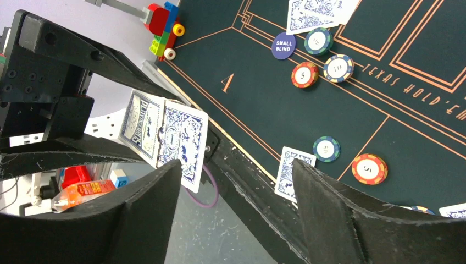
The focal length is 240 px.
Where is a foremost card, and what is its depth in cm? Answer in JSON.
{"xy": [143, 120], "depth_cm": 24.2}
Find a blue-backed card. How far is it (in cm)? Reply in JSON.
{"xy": [285, 170], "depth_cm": 41.9}
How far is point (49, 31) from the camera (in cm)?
15.4
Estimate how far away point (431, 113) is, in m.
0.292
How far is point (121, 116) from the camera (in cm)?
45.2
